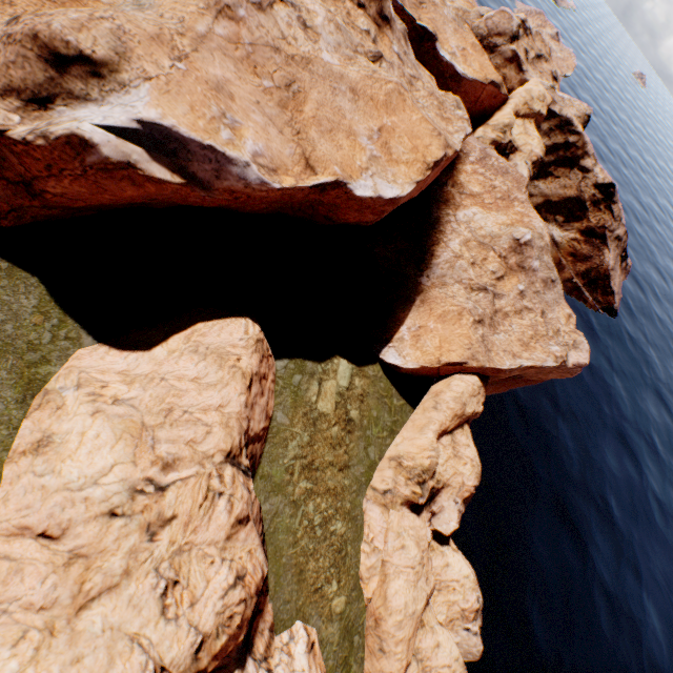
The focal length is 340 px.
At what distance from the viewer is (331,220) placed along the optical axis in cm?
2405

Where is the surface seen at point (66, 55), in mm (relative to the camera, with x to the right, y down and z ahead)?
(-9581, -9992, 11953)

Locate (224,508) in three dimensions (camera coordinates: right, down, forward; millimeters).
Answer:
(-4392, 6742, 13195)

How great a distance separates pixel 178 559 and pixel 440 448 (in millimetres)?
18693

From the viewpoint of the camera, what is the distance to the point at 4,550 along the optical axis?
33.9ft

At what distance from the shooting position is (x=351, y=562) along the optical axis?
66.5ft

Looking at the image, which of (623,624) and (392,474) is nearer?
(392,474)

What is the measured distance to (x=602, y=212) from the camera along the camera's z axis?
5456 centimetres

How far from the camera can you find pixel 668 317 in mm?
75250

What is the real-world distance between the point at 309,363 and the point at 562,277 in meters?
51.3

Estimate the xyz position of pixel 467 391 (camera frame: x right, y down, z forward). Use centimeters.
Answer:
(1045, 441, 2686)

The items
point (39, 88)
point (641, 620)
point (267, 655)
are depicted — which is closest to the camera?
point (39, 88)

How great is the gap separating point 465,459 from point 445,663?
39.3 ft

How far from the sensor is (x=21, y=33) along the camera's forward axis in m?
11.4

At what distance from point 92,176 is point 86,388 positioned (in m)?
7.80

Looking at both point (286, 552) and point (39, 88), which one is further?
point (286, 552)

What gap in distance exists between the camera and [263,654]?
47.2ft

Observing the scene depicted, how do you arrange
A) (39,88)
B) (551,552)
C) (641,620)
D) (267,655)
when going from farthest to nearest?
(641,620) → (551,552) → (267,655) → (39,88)

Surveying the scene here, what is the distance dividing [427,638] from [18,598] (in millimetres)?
21120

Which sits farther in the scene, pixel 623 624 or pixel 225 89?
pixel 623 624

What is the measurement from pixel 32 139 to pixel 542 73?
277ft

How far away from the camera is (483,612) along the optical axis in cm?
2625

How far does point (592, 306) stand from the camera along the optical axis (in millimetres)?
56500
